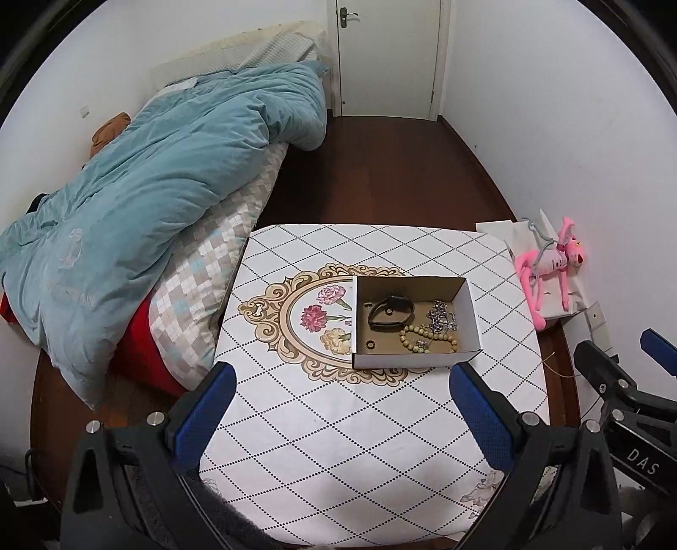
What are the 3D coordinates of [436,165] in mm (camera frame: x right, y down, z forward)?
(604, -774, 1440)

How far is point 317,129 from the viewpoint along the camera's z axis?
3.011 feet

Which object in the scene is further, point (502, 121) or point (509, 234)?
point (502, 121)

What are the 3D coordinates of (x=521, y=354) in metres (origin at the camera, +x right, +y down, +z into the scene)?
(0.313, 0.116, 0.361)

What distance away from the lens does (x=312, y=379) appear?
1.193 feet

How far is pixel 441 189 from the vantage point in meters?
1.297

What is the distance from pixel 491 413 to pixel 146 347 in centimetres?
51.4

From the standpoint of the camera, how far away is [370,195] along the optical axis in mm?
1264

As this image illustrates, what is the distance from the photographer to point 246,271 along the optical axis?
0.472 m

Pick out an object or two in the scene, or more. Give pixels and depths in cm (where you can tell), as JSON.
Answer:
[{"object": "small ring", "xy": [370, 344]}, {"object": "white patterned table", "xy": [339, 444], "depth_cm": 31.0}, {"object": "beige bead bracelet", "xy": [427, 339]}, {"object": "open cardboard box", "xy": [417, 360], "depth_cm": 32.9}, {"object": "black strap bracelet", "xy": [390, 313]}, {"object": "teal duvet", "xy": [140, 186], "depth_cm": 35.4}]

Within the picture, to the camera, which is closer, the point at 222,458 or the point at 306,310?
the point at 222,458

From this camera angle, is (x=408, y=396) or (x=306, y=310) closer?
(x=408, y=396)

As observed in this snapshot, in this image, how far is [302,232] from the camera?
523 mm

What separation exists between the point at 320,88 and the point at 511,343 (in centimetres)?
151.7

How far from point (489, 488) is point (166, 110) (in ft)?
6.707

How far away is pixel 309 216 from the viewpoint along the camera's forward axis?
1.188 m

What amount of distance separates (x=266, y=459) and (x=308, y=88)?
4.864 feet

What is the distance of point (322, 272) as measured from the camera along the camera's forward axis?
0.466m
